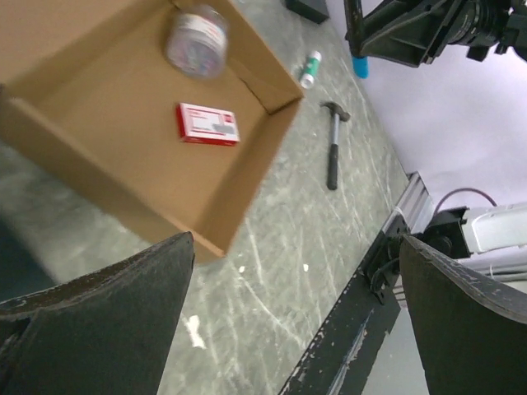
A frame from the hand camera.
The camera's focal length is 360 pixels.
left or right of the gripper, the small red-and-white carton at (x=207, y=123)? left
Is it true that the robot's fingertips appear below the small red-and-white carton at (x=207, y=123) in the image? yes
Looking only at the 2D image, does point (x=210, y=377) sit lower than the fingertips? yes
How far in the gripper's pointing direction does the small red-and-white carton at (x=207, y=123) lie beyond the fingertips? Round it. around 0.23 m
